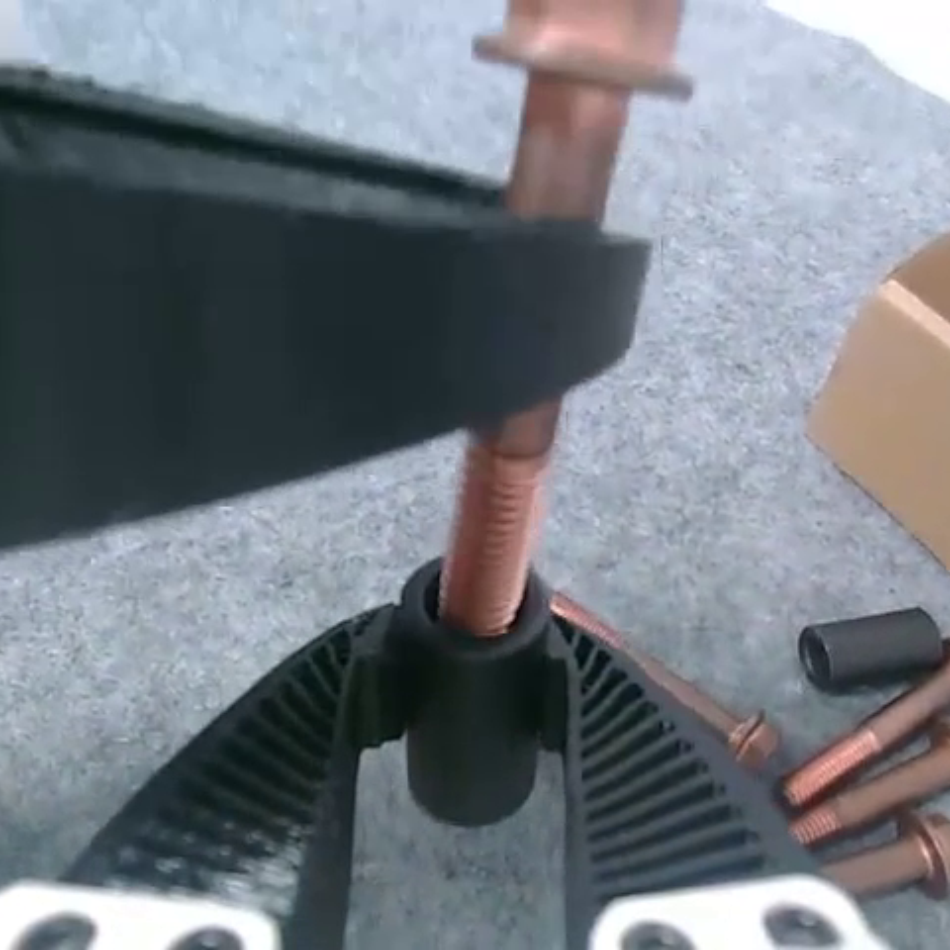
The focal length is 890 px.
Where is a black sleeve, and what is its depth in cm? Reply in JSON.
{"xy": [470, 721], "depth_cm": 12.0}
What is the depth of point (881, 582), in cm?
27.4
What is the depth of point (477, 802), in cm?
13.0
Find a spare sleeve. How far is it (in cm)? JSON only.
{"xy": [869, 650], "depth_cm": 24.3}
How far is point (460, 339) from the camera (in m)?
0.067
